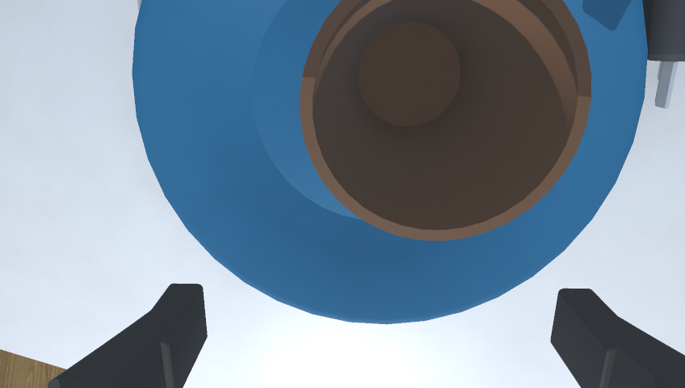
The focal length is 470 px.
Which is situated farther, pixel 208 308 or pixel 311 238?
pixel 208 308

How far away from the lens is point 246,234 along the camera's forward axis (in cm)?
20.6

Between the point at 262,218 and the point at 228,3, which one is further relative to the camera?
the point at 262,218

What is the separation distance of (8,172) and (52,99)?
4.3 centimetres

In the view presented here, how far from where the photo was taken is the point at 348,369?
0.812ft

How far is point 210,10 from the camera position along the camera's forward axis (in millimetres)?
180

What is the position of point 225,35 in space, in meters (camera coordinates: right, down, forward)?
(-0.046, -0.062, 0.186)

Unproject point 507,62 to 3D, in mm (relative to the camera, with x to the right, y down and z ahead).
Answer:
(49, -39, 141)

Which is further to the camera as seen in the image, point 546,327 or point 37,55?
point 546,327

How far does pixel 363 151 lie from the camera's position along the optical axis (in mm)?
150

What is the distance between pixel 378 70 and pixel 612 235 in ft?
0.43

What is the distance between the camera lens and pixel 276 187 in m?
0.21

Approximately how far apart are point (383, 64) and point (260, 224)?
0.281 ft

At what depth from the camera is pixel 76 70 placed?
0.20 metres

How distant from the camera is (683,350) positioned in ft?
0.77

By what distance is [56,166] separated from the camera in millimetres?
217

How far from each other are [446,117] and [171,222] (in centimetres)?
13.5

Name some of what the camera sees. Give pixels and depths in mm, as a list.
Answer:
- cup (444, 110): 194 mm
- plate (275, 195): 210 mm
